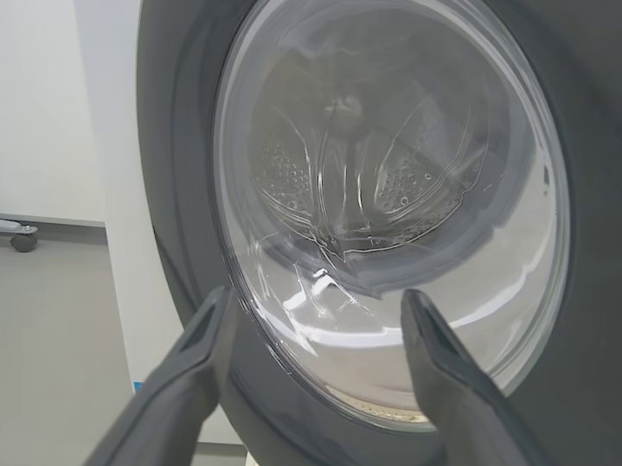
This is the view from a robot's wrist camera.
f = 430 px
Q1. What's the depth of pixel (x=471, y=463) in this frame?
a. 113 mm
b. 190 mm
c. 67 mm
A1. c

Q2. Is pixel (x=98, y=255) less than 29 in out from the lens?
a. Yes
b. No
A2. b

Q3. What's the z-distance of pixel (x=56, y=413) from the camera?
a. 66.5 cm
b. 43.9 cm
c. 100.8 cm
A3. a

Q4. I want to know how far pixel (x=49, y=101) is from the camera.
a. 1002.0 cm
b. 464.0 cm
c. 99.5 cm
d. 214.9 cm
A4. c

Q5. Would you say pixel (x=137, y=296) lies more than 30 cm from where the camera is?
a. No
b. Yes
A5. b

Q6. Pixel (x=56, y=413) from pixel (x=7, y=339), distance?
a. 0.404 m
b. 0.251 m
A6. b

